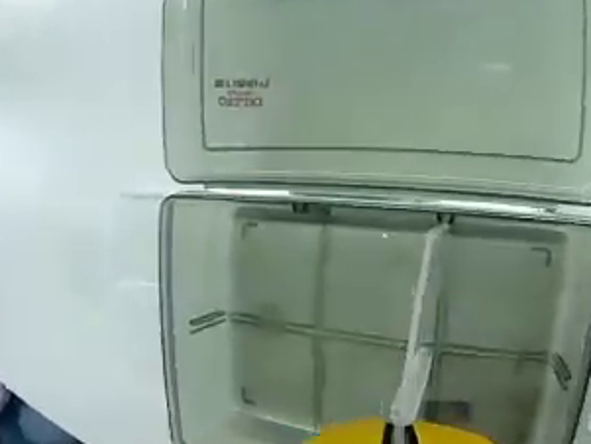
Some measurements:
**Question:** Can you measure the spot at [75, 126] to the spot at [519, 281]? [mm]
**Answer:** 292

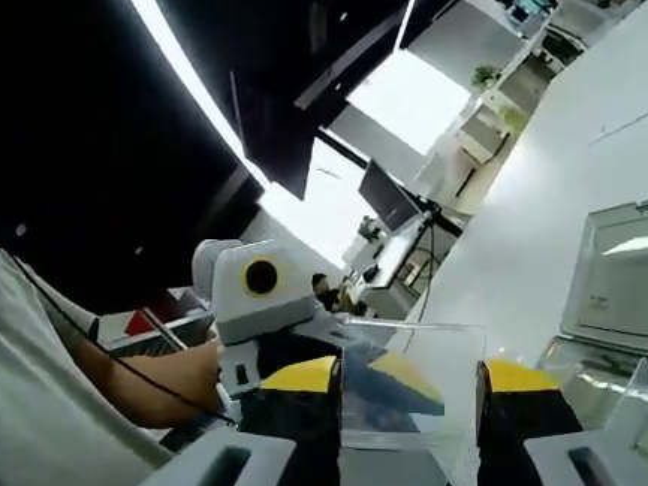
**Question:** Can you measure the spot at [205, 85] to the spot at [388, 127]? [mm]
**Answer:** 3309

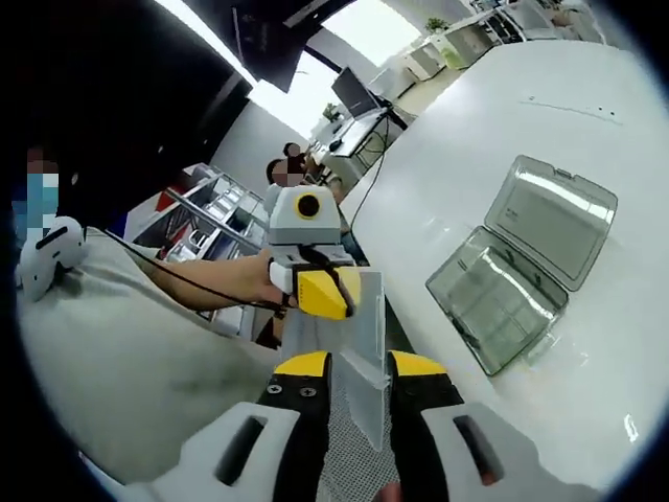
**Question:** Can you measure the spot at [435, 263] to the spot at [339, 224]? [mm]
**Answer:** 202

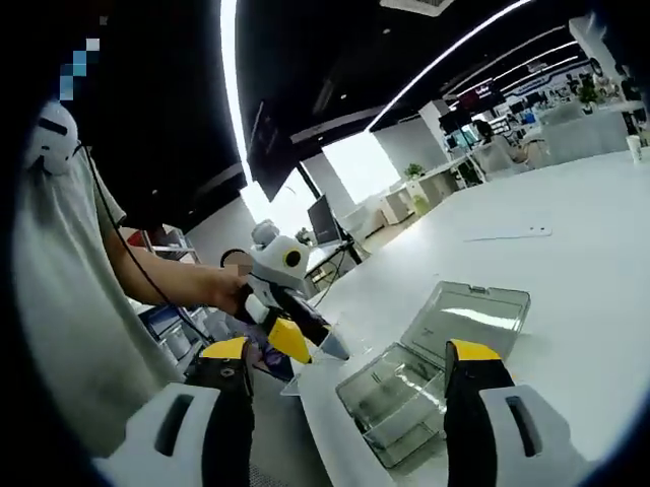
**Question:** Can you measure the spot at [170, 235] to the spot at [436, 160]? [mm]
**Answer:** 6096

